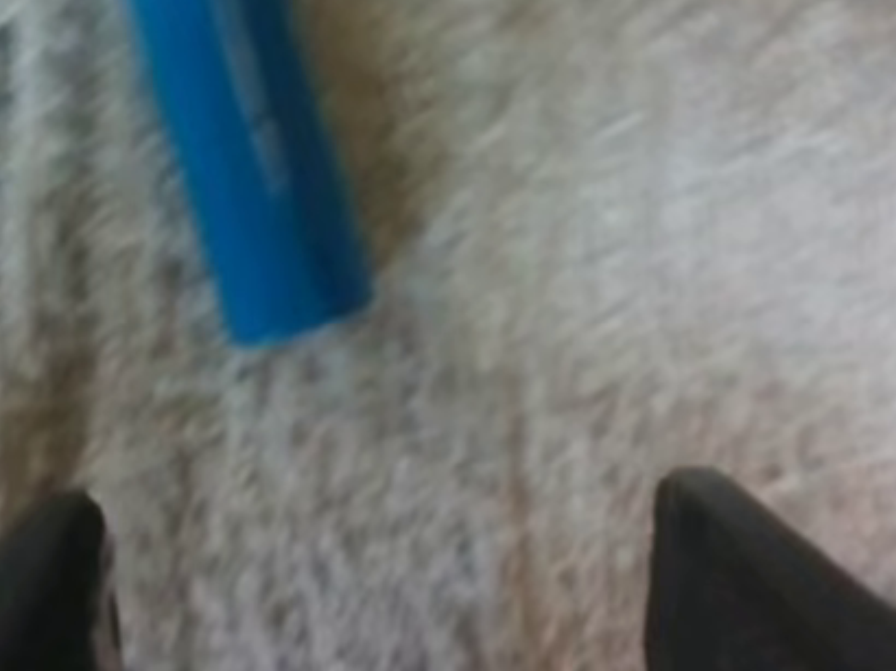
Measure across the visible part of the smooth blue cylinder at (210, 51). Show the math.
Actual span ~ 1.7 cm
Endpoints: (150, 69), (290, 28)
Span in pixels = sqrt((290 - 150)**2 + (69 - 28)**2) = 146 px
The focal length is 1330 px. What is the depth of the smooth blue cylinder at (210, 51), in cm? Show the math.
Depth = focal length * actual span / span in pixels = 1330 * 1.7 / 146 = 15.5 cm
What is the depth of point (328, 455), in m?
0.164
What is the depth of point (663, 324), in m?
0.156
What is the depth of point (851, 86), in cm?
15.0
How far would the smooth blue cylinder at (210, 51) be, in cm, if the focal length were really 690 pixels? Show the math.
Depth = focal length * actual span / span in pixels = 690 * 1.7 / 146 = 8.0 cm
